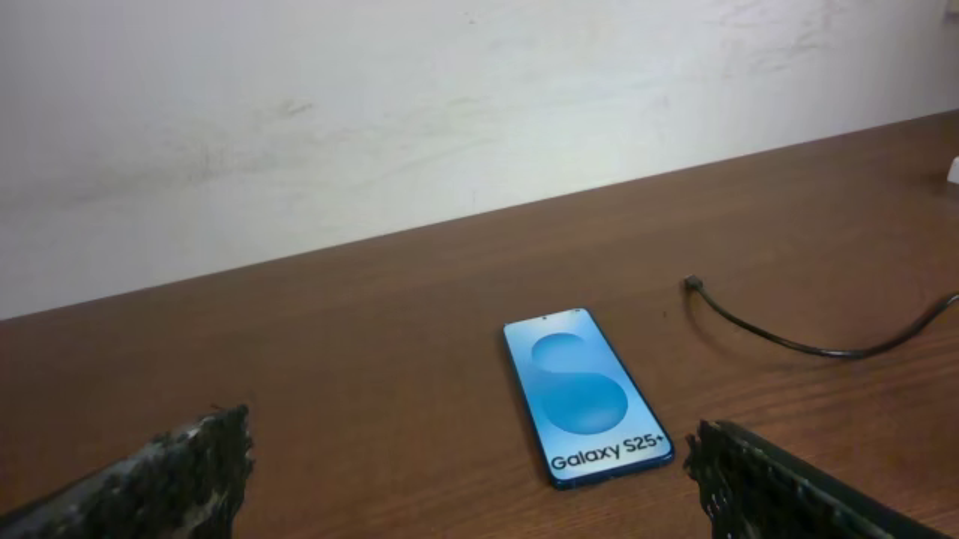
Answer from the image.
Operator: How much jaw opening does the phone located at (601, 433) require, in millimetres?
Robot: 74 mm
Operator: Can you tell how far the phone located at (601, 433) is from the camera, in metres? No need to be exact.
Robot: 0.30 m
